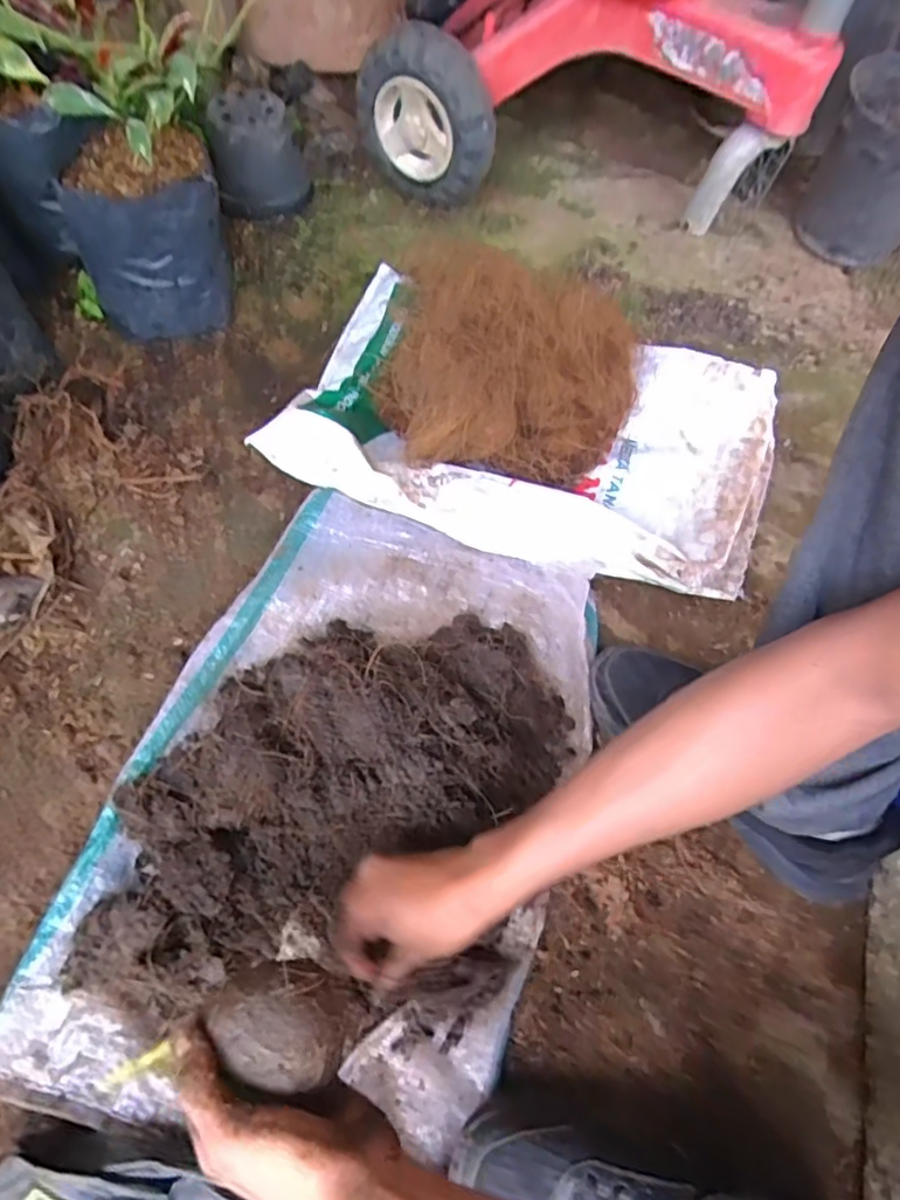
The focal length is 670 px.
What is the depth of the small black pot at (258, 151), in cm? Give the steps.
Edges: (239, 84), (269, 218)
True size ≈ 17.6 cm
Size in the image = sqrt((269 - 239)^2 + (218 - 84)^2) = 137 px
Depth = focal length * true size / size in the image = 670 * 17.6 / 137 = 86.1 cm
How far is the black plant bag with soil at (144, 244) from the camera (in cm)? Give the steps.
Edges: (73, 243), (226, 244)
True size ≈ 16.4 cm
Size in the image = sqrt((226 - 73)^2 + (244 - 243)^2) = 153 px
Depth = focal length * true size / size in the image = 670 * 16.4 / 153 = 71.8 cm
